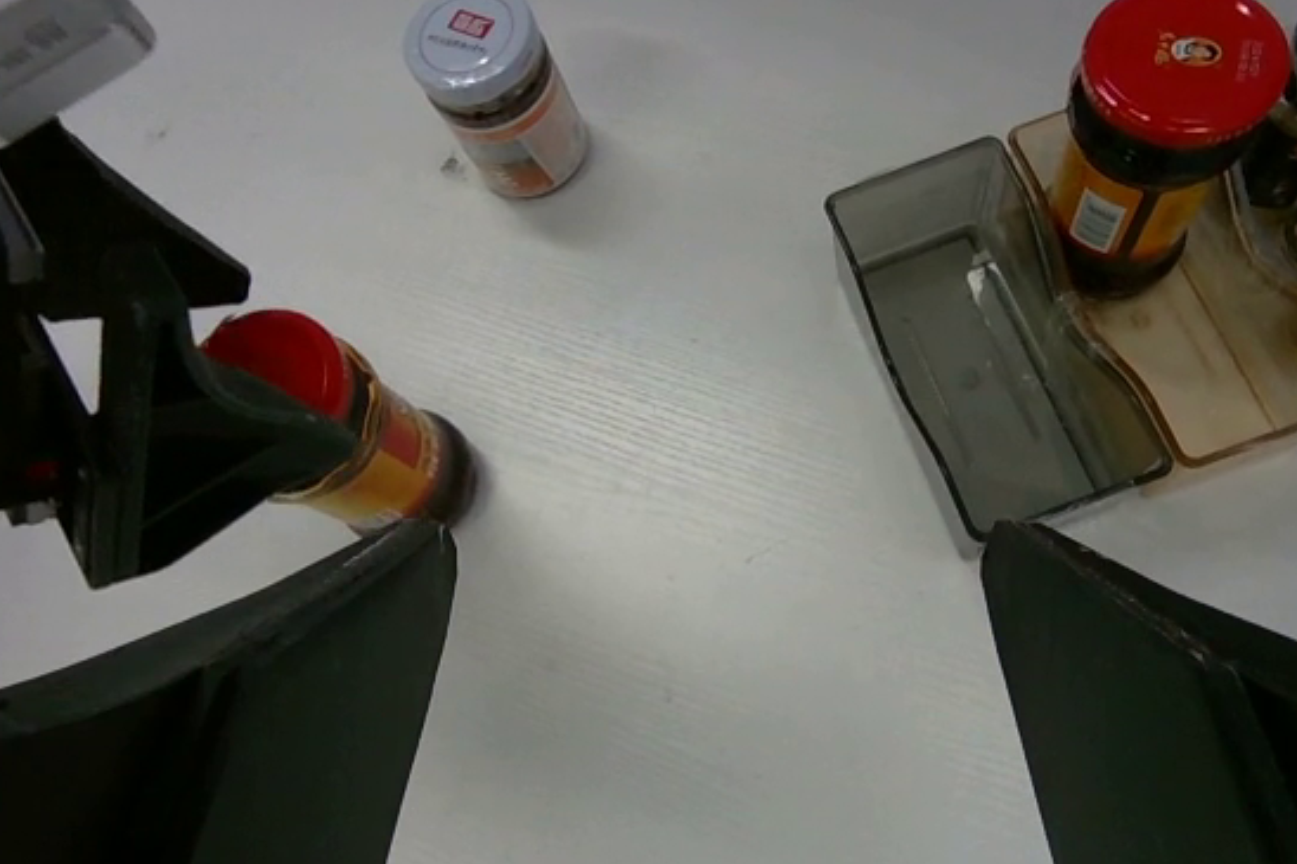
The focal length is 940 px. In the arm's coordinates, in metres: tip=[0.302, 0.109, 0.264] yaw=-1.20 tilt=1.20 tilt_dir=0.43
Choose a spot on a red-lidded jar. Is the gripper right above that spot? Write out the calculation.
Red-lidded jar: at (1182, 72)
Where the gripper would land: (811, 669)
Offset right in the picture ≈ 0.138 m
Offset up in the picture ≈ 0.180 m
Picture right, in the arm's axes = (cos(yaw), sin(yaw)) = (cos(-1.20), sin(-1.20)) = (0.362, -0.932)
Picture up, in the arm's axes = (-sin(yaw), cos(yaw)) = (0.932, 0.362)
Move = offset right · picture right + offset up · picture up = 0.138 · (0.362, -0.932) + 0.180 · (0.932, 0.362) = (0.218, -0.063) m
Target = tip + move = (0.302, 0.109) + (0.218, -0.063) = (0.520, 0.046) m
Length of the move = √(0.218² + (-0.063)²) = 0.227 m
Lined up (within 0.02 m)? 0.227 ≥ 0.02, so no
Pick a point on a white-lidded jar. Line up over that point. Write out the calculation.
White-lidded jar: at (481, 65)
Where the gripper would land: (811, 669)
Offset right in the picture ≈ -0.131 m
Offset up in the picture ≈ 0.251 m
Picture right, in the arm's axes = (cos(yaw), sin(yaw)) = (cos(-1.20), sin(-1.20)) = (0.362, -0.932)
Picture up, in the arm's axes = (-sin(yaw), cos(yaw)) = (0.932, 0.362)
Move = offset right · picture right + offset up · picture up = -0.131 · (0.362, -0.932) + 0.251 · (0.932, 0.362) = (0.187, 0.213) m
Target = tip + move = (0.302, 0.109) + (0.187, 0.213) = (0.489, 0.322) m
Length of the move = √(0.187² + 0.213²) = 0.283 m
Already lined up (within 0.02 m)? 0.283 ≥ 0.02, so no
